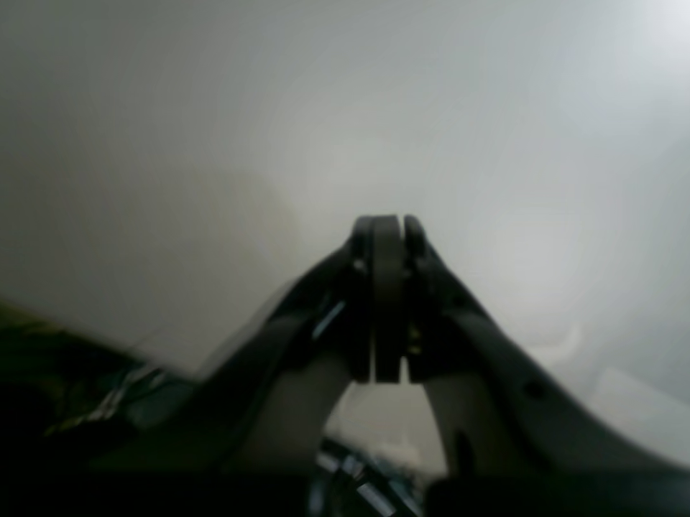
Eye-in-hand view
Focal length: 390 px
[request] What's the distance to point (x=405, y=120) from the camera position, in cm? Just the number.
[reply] 17.5
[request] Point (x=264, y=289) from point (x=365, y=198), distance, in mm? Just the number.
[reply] 57
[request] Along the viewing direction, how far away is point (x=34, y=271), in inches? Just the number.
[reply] 6.9
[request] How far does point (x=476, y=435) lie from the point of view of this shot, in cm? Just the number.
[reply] 6.6
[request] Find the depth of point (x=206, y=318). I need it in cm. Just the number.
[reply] 16.2
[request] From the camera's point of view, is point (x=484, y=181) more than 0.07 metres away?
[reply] Yes.
